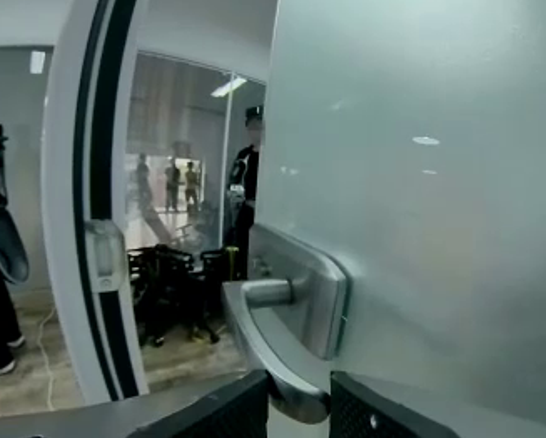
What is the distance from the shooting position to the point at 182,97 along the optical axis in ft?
7.862

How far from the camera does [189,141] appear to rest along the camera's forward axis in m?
2.485

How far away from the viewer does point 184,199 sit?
249.4 centimetres

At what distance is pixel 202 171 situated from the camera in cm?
258.2

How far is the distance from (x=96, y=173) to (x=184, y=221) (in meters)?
2.410

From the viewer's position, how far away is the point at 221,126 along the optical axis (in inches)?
104.76

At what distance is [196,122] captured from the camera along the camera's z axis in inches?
98.46

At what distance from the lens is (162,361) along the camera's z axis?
3.847 ft

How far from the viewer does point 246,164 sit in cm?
172.5

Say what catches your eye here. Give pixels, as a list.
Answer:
- handle [267,351]

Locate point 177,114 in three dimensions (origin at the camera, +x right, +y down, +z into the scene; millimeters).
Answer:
(-941, -1043, 2392)

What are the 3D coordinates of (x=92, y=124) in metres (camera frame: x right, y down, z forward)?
(-0.161, -0.087, 0.199)

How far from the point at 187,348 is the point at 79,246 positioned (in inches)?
54.06
